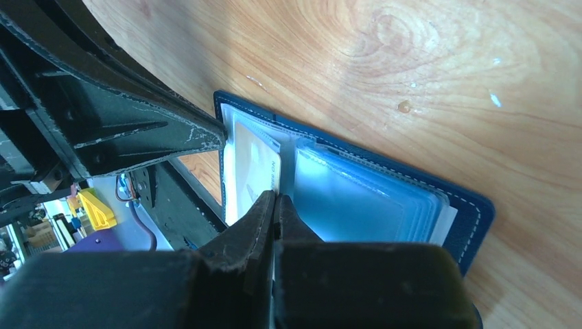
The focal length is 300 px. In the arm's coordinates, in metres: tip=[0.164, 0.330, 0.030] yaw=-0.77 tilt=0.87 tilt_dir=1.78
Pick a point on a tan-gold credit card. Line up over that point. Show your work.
Tan-gold credit card: pixel (257, 157)
Going straight down, the gripper lands at: (299, 186)
Error right in the image ≈ -0.023 m
Error up in the image ≈ 0.012 m
Image right, in the arm's axes = (cos(yaw), sin(yaw)) = (cos(-0.77), sin(-0.77)) = (0.718, -0.696)
Image up, in the arm's axes = (-sin(yaw), cos(yaw)) = (0.696, 0.718)
Move = error right × image right + error up × image up = -0.023 × (0.718, -0.696) + 0.012 × (0.696, 0.718) = (-0.008, 0.025) m
Goal = tip + move = (0.164, 0.330) + (-0.008, 0.025) = (0.156, 0.355) m
Distance to move = √((-0.008)² + 0.025²) = 0.026 m
Lined up to begin with (within 0.02 m)? 0.026 ≥ 0.02, so no
